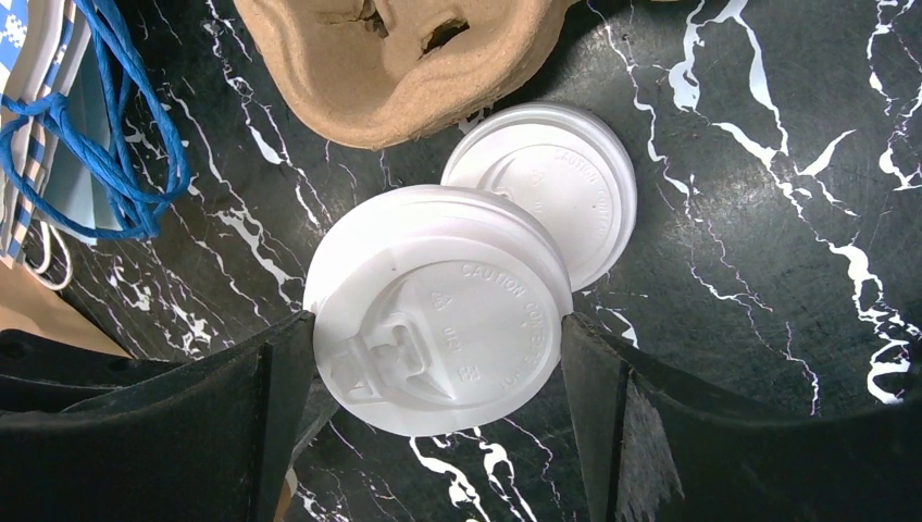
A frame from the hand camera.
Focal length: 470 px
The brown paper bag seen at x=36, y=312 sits 44.2 centimetres from the gripper's fingertips.
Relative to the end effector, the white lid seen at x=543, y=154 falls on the right.
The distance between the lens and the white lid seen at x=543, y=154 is 19.5 centimetres.
